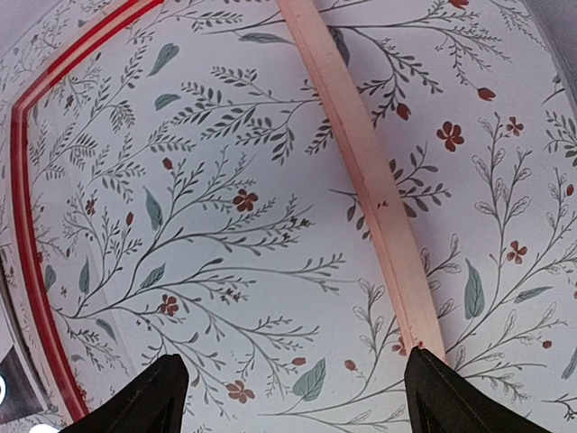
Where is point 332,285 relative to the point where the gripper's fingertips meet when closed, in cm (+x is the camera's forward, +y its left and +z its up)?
(7.6, -2.2, 1.3)

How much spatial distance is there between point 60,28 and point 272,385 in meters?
0.425

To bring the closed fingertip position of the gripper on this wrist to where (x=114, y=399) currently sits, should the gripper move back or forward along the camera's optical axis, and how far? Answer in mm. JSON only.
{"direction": "back", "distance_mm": 31}

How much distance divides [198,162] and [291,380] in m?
0.150

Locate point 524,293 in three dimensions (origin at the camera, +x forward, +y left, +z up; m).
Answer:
(0.143, -0.140, -0.047)

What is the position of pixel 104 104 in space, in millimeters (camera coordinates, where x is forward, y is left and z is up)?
(215, 157, 93)

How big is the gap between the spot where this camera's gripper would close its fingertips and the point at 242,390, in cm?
11.1

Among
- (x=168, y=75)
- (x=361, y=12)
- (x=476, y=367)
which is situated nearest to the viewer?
(x=476, y=367)

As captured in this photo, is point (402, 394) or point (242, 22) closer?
point (402, 394)

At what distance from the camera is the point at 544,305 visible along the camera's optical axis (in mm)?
139

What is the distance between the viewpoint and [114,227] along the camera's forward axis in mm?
206

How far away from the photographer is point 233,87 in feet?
0.615

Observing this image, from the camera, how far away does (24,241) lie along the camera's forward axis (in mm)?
224

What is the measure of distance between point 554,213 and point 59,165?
38.8cm

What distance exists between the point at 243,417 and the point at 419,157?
0.661ft

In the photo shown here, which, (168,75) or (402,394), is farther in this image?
(168,75)

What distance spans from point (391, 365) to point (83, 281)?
0.792 feet

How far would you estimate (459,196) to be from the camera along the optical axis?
0.155m

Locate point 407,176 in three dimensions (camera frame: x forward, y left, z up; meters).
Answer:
(0.162, -0.065, 0.021)

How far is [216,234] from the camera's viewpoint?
7.33 inches

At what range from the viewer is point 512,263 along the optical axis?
5.74 inches

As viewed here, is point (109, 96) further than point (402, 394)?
Yes

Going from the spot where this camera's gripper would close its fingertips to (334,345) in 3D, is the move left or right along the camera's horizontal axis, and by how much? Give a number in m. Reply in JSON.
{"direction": "right", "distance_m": 0.024}

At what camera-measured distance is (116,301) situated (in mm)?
204

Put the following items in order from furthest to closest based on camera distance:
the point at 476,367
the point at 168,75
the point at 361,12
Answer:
the point at 168,75 → the point at 361,12 → the point at 476,367

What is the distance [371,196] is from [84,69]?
0.923 feet

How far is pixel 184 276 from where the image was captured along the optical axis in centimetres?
19.0
